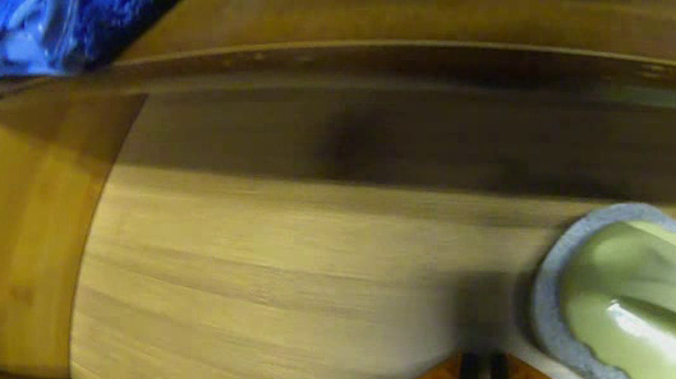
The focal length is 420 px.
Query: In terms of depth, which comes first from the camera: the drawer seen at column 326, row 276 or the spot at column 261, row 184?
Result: The drawer seen at column 326, row 276 is closer to the camera.
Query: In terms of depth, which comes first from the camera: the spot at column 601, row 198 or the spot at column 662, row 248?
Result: The spot at column 662, row 248 is closer to the camera.
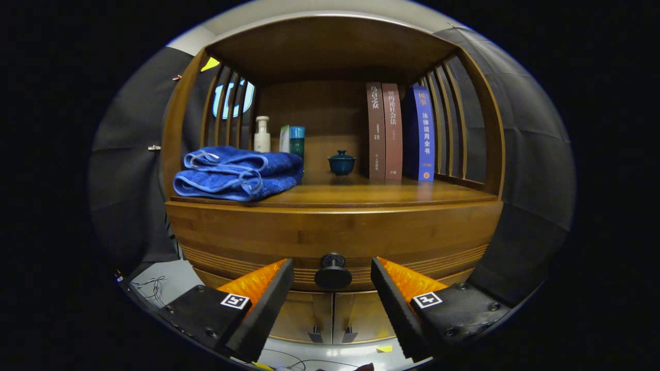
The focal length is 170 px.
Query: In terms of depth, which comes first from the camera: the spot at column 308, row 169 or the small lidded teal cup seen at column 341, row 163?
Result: The small lidded teal cup seen at column 341, row 163 is closer to the camera.
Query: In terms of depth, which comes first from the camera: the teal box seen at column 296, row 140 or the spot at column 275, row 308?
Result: The spot at column 275, row 308 is closer to the camera.
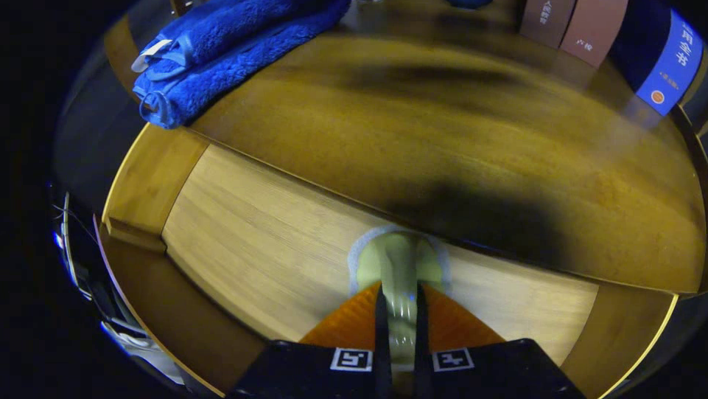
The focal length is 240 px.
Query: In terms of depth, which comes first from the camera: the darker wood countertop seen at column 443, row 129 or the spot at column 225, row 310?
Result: The darker wood countertop seen at column 443, row 129 is closer to the camera.
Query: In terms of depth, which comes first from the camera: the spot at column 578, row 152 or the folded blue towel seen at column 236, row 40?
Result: The spot at column 578, row 152 is closer to the camera.
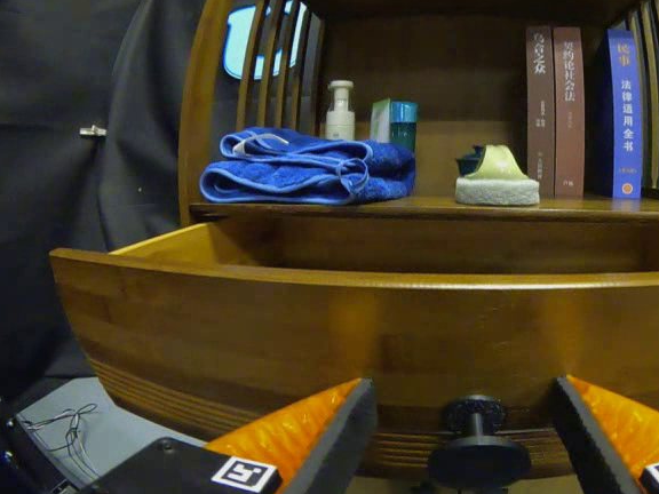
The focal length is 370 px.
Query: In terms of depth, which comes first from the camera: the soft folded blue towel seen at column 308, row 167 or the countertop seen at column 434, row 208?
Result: The countertop is closer to the camera.
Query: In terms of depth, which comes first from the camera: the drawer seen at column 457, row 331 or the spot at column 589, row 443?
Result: The spot at column 589, row 443 is closer to the camera.
